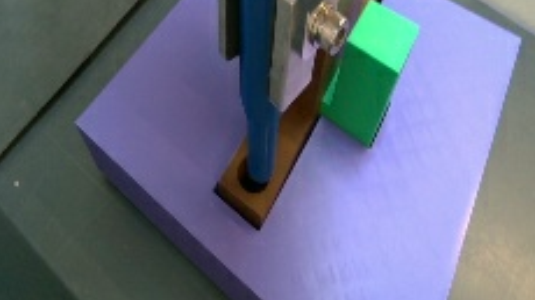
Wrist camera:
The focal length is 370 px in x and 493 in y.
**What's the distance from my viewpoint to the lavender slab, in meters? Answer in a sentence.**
From the viewpoint of this photo, the lavender slab is 0.198 meters away.

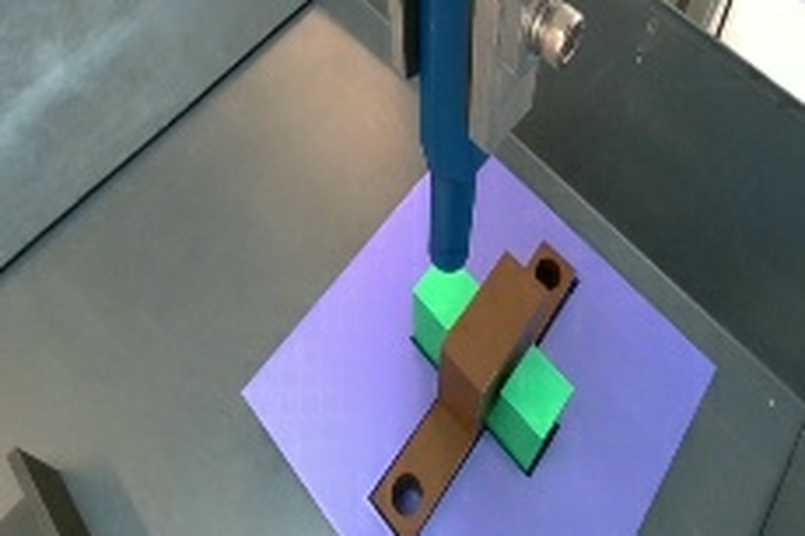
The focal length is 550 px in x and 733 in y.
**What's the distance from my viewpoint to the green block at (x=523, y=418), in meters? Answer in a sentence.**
From the viewpoint of this photo, the green block at (x=523, y=418) is 0.304 meters away.

